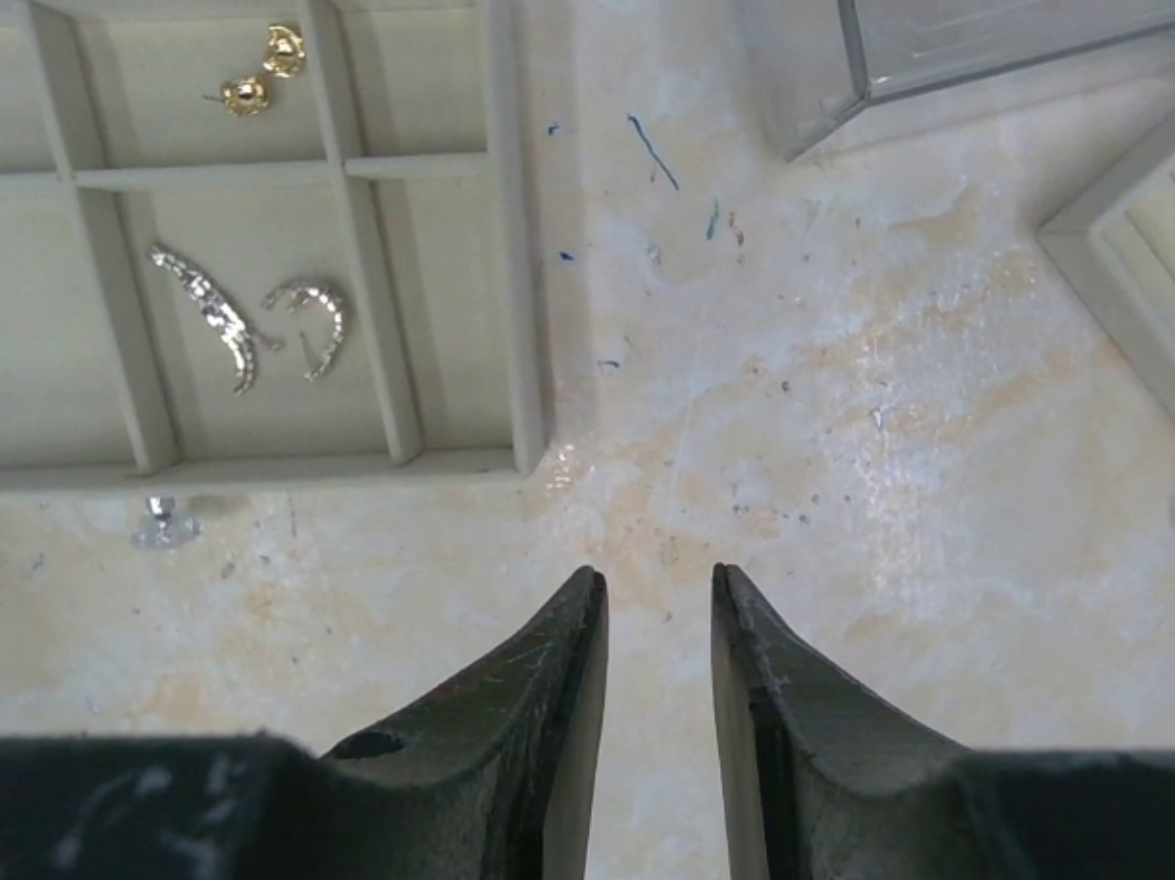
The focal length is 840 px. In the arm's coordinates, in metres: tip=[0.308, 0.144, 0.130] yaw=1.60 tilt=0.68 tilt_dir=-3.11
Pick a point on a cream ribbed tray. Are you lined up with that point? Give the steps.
Cream ribbed tray: pixel (52, 153)
Going straight down, the gripper lands at: (665, 465)
Error right in the image ≈ -0.162 m
Error up in the image ≈ 0.089 m
Image right, in the arm's axes = (cos(yaw), sin(yaw)) = (cos(1.60), sin(1.60)) = (-0.029, 1.000)
Image up, in the arm's axes = (-sin(yaw), cos(yaw)) = (-1.000, -0.029)
Move = error right × image right + error up × image up = -0.162 × (-0.029, 1.000) + 0.089 × (-1.000, -0.029) = (-0.084, -0.165) m
New position = tip + move = (0.308, 0.144) + (-0.084, -0.165) = (0.224, -0.021) m
Distance to move = √((-0.084)² + (-0.165)²) = 0.185 m
Lined up (within 0.02 m)? 0.185 ≥ 0.02, so no
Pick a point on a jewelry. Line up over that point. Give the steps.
Jewelry: pixel (222, 318)
Going straight down, the gripper lands at: (665, 465)
Error right in the image ≈ -0.131 m
Error up in the image ≈ 0.046 m
Image right, in the arm's axes = (cos(yaw), sin(yaw)) = (cos(1.60), sin(1.60)) = (-0.029, 1.000)
Image up, in the arm's axes = (-sin(yaw), cos(yaw)) = (-1.000, -0.029)
Move = error right × image right + error up × image up = -0.131 × (-0.029, 1.000) + 0.046 × (-1.000, -0.029) = (-0.042, -0.132) m
New position = tip + move = (0.308, 0.144) + (-0.042, -0.132) = (0.266, 0.012) m
Distance to move = √((-0.042)² + (-0.132)²) = 0.139 m
Lined up before moving (within 0.02 m)? 0.139 ≥ 0.02, so no
